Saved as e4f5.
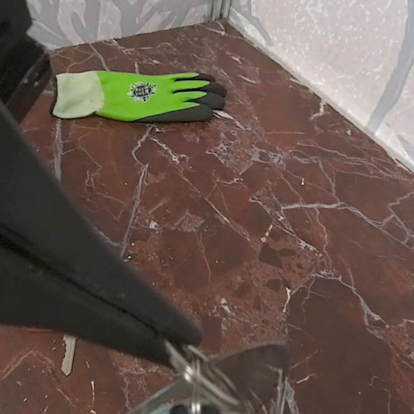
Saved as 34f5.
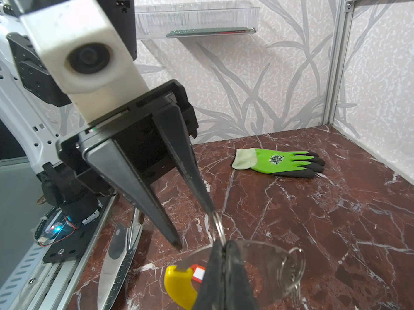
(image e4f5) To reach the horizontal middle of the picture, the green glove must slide right.
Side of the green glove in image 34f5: right.
